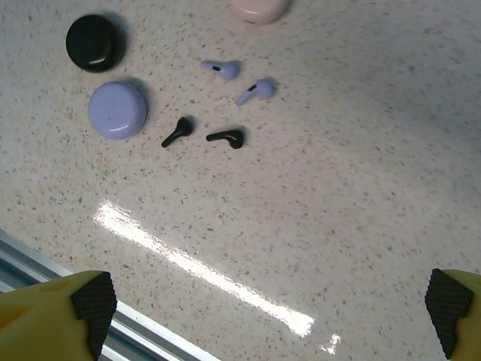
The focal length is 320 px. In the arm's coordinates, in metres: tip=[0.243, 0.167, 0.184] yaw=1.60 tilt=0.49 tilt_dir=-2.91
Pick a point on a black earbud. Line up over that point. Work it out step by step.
Black earbud: at (235, 136)
Spot straight below the gripper: (291, 212)
Offset right in the image ≈ -0.044 m
Offset up in the image ≈ 0.063 m
Image right, in the arm's axes = (cos(yaw), sin(yaw)) = (cos(1.60), sin(1.60)) = (-0.029, 1.000)
Image up, in the arm's axes = (-sin(yaw), cos(yaw)) = (-1.000, -0.029)
Move = offset right × image right + offset up × image up = -0.044 × (-0.029, 1.000) + 0.063 × (-1.000, -0.029) = (-0.062, -0.046) m
Goal = tip + move = (0.243, 0.167) + (-0.062, -0.046) = (0.181, 0.121) m
Length of the move = √((-0.062)² + (-0.046)²) = 0.077 m
Lined up to begin with (within 0.02 m)? 0.077 ≥ 0.02, so no
